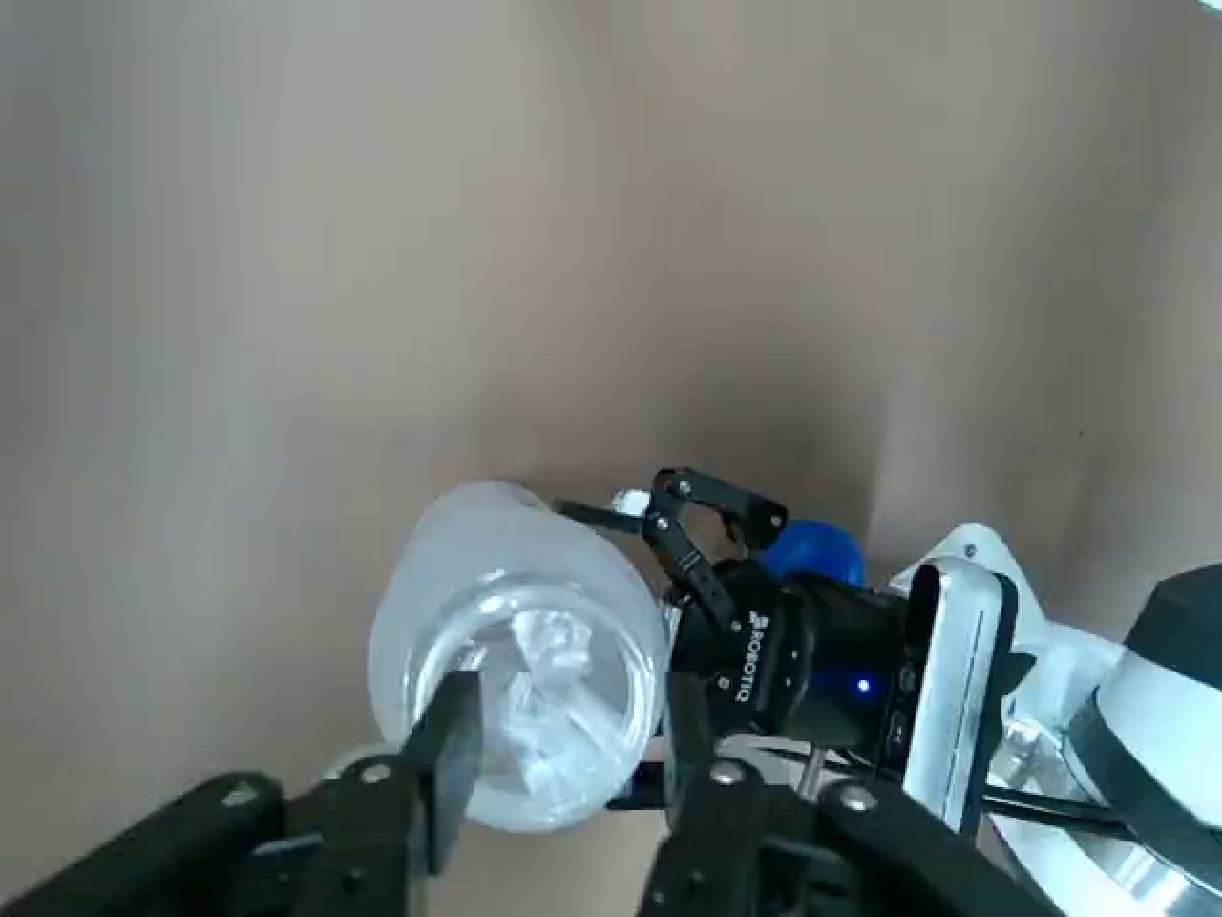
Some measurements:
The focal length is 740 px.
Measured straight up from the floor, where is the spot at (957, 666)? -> 21.2 centimetres
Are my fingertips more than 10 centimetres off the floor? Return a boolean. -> true
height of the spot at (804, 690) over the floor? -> 18.1 centimetres
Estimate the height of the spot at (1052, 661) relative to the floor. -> 21.4 centimetres
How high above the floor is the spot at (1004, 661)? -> 21.7 centimetres
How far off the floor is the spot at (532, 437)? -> 0.0 centimetres
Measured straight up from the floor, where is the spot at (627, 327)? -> 0.0 centimetres
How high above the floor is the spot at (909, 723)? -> 20.7 centimetres
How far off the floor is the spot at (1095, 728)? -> 23.8 centimetres
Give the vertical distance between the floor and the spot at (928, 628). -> 20.6 centimetres
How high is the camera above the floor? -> 41.3 centimetres
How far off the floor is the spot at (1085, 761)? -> 23.9 centimetres
